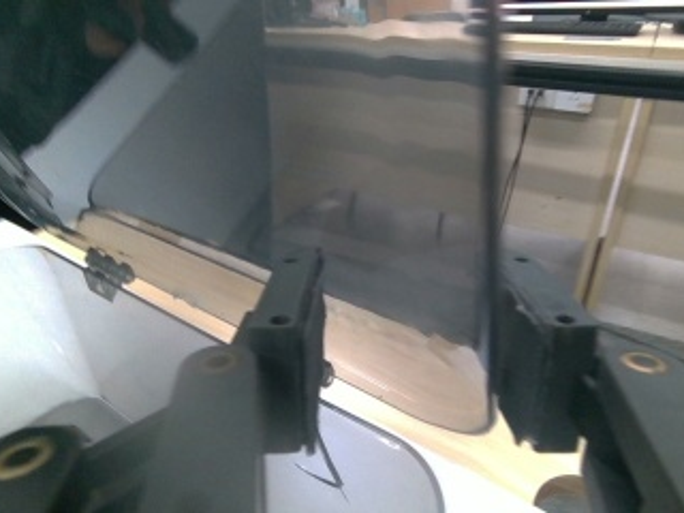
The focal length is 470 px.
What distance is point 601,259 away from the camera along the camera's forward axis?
1239 mm

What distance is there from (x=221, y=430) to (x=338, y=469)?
0.098m

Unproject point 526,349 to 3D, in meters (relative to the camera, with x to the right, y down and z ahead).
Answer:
(0.031, 0.016, 0.077)

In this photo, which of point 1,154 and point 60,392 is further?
point 60,392

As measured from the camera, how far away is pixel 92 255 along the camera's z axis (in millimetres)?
204

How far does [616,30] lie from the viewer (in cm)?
114.6

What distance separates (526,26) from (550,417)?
4.823 ft

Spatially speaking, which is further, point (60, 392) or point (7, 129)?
point (60, 392)

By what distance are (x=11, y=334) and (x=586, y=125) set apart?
1195 millimetres

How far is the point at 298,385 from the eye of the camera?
0.245ft

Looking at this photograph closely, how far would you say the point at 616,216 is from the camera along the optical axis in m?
1.166

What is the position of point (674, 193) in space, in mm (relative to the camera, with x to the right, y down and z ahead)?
(795, -151, 1071)

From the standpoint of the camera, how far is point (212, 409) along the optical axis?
59 millimetres

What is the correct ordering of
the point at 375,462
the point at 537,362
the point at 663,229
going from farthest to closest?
the point at 663,229
the point at 375,462
the point at 537,362

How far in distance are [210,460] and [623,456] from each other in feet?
0.180

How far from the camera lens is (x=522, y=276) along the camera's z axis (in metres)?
0.087

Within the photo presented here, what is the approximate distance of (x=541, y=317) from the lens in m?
0.073

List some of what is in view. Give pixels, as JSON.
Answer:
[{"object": "lid", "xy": [379, 161]}]
